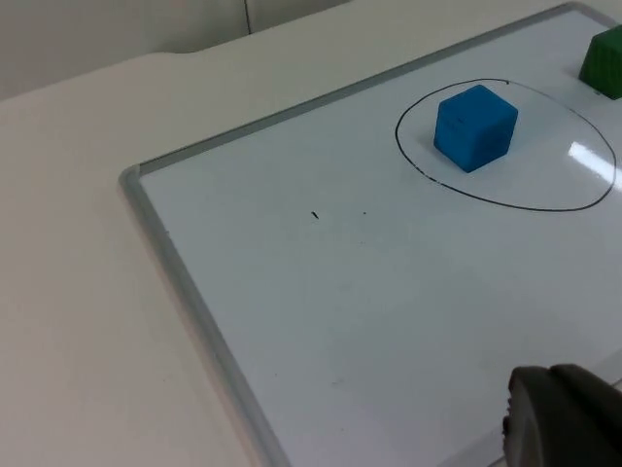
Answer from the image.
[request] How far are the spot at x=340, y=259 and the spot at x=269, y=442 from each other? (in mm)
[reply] 162 mm
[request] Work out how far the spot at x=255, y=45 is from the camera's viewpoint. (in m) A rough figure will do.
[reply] 0.72 m
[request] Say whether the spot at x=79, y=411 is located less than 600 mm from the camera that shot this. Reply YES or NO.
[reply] YES
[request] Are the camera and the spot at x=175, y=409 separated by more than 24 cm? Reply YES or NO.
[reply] YES
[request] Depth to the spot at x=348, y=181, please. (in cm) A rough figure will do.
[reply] 55 cm
